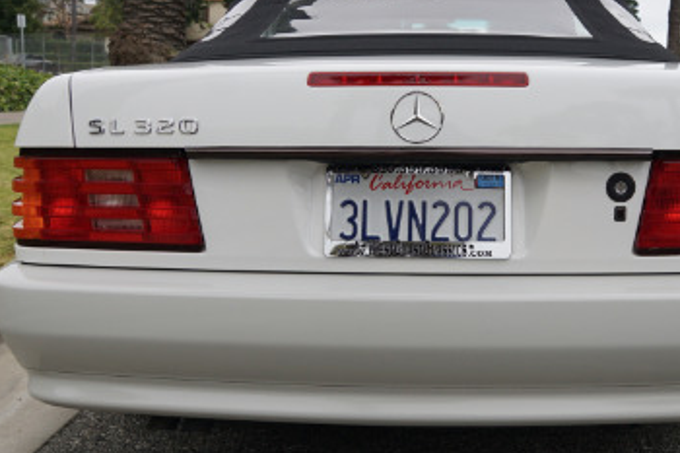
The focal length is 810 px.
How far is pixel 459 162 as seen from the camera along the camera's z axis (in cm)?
177

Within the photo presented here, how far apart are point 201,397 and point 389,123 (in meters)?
0.77

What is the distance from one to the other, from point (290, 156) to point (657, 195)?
83 cm

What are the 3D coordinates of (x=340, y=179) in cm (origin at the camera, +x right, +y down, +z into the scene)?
(0, -11, 184)

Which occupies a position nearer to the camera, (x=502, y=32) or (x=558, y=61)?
(x=558, y=61)

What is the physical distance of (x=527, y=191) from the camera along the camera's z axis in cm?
180

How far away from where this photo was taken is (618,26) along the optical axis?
2693 mm

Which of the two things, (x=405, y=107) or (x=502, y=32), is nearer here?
(x=405, y=107)

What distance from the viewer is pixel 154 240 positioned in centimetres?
191

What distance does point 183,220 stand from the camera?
1.89 meters

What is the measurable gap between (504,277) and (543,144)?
306 mm

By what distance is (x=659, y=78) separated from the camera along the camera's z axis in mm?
1762

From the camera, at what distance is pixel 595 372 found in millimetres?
1794

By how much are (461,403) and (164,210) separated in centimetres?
81

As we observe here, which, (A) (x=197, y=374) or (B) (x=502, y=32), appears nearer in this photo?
(A) (x=197, y=374)

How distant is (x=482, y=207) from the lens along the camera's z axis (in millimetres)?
1798

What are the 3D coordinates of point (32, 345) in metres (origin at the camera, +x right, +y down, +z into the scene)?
(-0.71, 0.27, 1.97)

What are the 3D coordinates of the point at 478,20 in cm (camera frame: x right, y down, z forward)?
(47, -70, 272)

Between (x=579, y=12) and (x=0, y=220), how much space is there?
13.4 feet

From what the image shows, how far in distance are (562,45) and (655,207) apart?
82 centimetres

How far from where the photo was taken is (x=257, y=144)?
182cm
